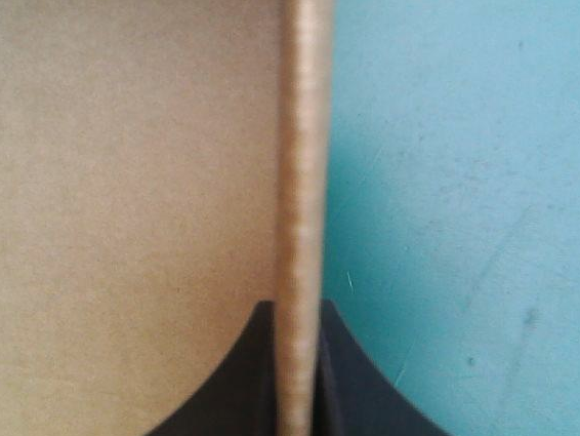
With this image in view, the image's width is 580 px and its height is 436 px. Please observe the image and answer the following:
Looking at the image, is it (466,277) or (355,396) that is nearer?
(355,396)

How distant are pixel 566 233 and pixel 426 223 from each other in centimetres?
7.1

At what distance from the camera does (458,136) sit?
282 mm

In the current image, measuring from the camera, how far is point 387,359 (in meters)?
0.284

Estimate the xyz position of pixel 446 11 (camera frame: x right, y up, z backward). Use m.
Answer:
(0.088, 0.116, -0.285)

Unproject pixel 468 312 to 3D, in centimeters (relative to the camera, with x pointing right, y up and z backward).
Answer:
(9.7, -5.1, -27.7)

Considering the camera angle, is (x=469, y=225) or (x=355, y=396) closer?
(x=355, y=396)

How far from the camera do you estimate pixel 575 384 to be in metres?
0.266

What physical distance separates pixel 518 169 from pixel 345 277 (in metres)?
0.110

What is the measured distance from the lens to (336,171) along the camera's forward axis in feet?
0.963

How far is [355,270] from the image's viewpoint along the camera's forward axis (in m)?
0.289

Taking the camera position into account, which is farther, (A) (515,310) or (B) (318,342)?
(A) (515,310)

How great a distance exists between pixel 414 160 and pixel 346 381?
219 mm

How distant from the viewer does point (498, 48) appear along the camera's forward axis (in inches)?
11.00

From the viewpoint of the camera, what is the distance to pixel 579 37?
0.272 metres

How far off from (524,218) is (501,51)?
0.092 metres

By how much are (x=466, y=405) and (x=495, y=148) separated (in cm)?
14.0

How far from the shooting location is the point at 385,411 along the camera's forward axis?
7.6 cm

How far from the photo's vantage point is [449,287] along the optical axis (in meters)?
0.280

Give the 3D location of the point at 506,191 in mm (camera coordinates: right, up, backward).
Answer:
(118, 15, -276)

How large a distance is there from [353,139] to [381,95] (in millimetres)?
29
